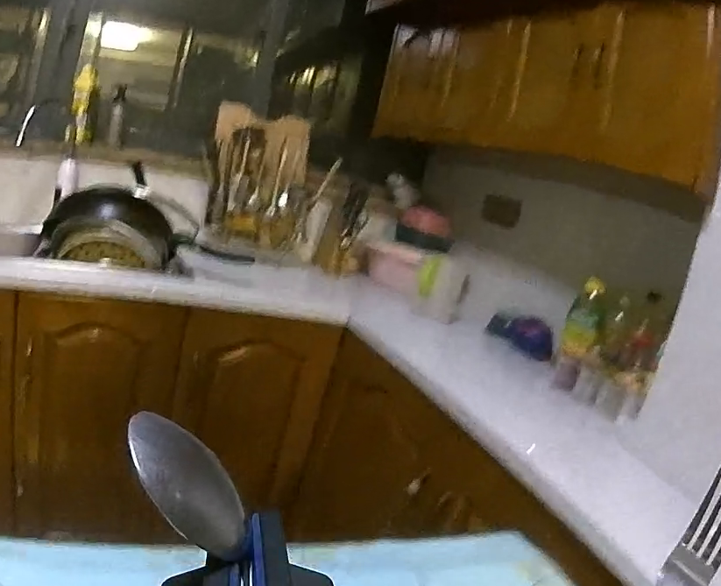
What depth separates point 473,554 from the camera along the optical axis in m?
0.571

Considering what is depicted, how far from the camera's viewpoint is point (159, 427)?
0.114m

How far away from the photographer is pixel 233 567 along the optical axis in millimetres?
98

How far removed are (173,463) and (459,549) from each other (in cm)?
55.1

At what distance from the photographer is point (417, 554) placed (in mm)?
543

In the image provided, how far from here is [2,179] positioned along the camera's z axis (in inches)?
51.16

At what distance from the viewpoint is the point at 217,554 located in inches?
3.92

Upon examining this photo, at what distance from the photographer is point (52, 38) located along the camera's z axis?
4.353 ft

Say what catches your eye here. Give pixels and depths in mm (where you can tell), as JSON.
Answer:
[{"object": "pan", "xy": [109, 205]}, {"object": "metal spoon", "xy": [183, 483], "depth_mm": 103}, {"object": "white L-shaped countertop", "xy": [524, 392]}, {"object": "fork", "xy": [684, 568]}, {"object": "utensil rack", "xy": [265, 174], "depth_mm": 1511}]

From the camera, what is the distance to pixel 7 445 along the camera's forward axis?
35.09 inches

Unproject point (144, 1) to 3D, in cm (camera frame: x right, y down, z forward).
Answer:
(-56.5, -88.8, 139.9)

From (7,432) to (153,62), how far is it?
3.622ft

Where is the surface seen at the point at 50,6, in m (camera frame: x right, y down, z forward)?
(-0.827, -0.894, 1.304)
